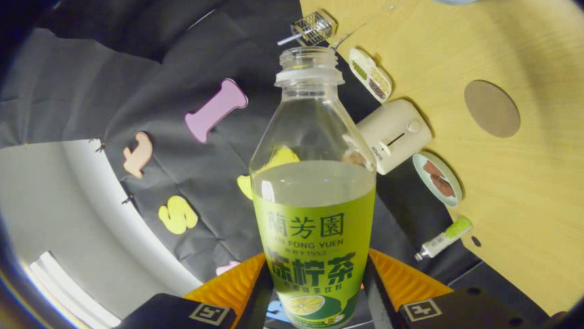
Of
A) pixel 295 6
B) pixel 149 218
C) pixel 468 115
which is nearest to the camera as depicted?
pixel 468 115

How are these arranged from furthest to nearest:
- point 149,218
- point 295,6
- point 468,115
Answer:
point 149,218, point 295,6, point 468,115

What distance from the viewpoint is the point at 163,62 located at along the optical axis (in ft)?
2.484

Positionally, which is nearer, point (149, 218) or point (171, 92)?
point (171, 92)

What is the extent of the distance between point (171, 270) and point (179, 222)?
640mm

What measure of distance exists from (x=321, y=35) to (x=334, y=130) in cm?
52.6

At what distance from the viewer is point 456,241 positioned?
2.201ft

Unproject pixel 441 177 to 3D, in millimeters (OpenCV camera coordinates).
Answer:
(405, 44, 494)

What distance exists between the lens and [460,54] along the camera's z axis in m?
0.204

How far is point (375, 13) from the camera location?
0.303 metres

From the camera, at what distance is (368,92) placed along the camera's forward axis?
657 mm

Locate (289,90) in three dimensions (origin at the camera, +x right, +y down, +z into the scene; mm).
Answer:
(-2, -40, 99)

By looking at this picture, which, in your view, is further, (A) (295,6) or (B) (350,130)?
(A) (295,6)

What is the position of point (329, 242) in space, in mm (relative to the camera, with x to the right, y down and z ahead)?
(15, 39, 90)

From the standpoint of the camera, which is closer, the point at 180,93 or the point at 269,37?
the point at 269,37

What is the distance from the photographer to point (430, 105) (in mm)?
390

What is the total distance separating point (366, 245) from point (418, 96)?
1.499 feet

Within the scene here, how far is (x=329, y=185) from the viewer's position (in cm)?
8.6

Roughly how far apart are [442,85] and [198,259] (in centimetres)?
129.7

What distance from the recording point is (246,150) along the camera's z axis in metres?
0.814

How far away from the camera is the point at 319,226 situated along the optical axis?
0.087 meters

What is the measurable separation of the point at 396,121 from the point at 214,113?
0.655 metres

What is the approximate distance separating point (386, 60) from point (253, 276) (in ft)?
1.745
